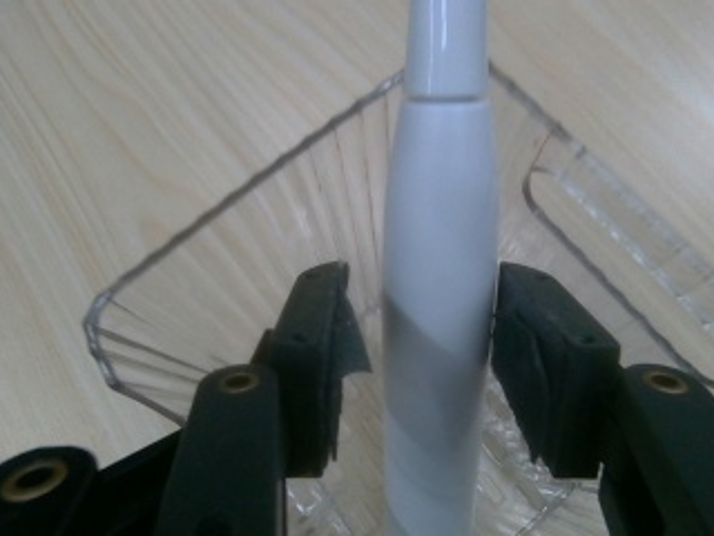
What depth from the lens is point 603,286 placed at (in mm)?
196

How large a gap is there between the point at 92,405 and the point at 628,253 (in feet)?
0.735

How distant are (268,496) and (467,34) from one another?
0.215 feet

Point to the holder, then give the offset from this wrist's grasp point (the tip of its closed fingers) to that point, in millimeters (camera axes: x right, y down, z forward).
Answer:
(181, 240), offset (-88, -18, 97)

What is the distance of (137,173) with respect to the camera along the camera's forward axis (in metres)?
0.224

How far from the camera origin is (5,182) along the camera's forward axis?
22.5cm

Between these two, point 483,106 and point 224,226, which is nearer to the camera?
point 483,106

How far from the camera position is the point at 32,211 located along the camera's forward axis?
0.219 meters

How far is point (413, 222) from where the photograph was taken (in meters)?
0.079

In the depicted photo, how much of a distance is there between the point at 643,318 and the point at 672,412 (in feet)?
0.497

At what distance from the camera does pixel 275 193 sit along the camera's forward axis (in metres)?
0.217

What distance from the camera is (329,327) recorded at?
7.7cm

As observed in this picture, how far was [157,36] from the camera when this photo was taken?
25.2 centimetres

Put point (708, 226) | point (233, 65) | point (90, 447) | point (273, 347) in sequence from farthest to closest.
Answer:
point (233, 65)
point (708, 226)
point (90, 447)
point (273, 347)

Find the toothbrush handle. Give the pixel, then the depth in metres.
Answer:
(438, 278), 0.081 metres

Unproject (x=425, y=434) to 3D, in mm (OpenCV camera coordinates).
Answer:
(13, 32, 93)

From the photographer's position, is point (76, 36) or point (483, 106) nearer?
point (483, 106)

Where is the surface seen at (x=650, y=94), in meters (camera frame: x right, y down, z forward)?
(0.142, -0.084, 0.228)

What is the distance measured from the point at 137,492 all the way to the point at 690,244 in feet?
0.731
